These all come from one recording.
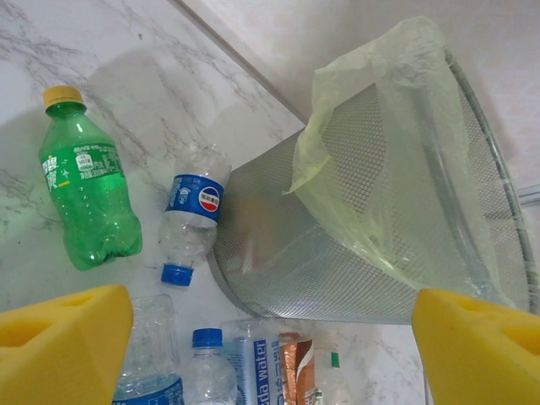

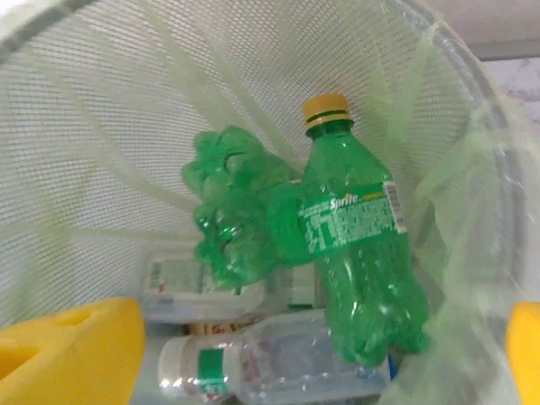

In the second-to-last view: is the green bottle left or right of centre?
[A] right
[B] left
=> B
